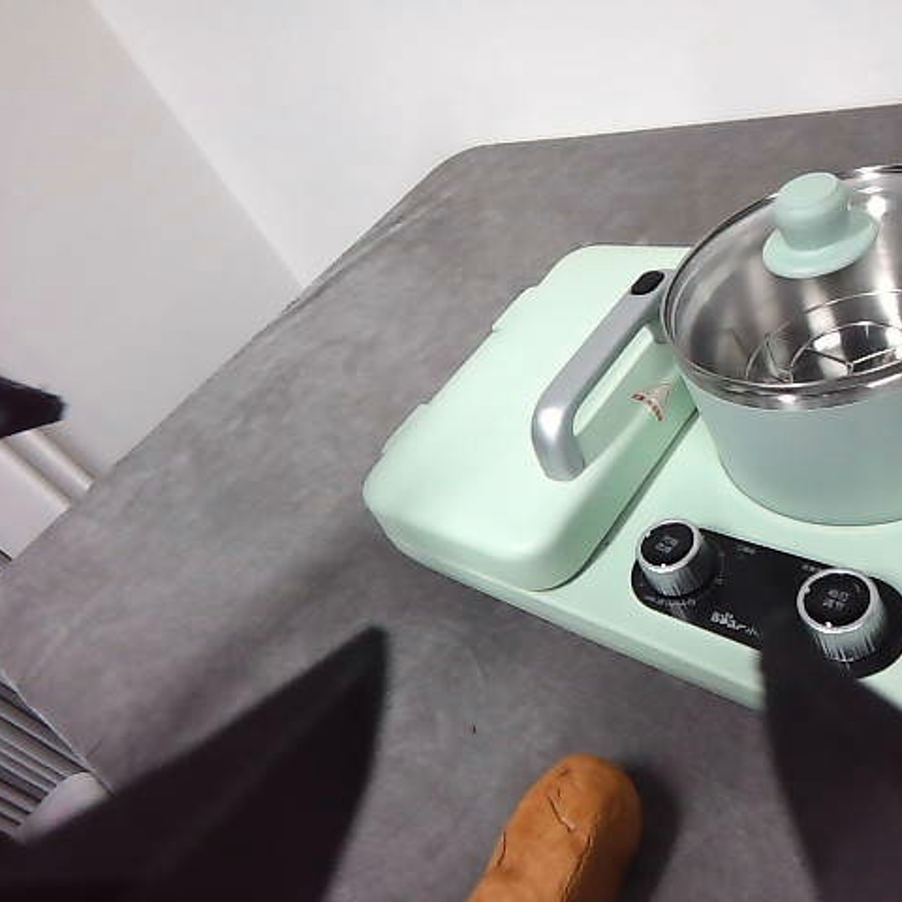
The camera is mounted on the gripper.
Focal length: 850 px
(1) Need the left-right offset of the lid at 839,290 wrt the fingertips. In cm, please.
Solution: right 12.2 centimeters
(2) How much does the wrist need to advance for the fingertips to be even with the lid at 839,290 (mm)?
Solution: about 280 millimeters
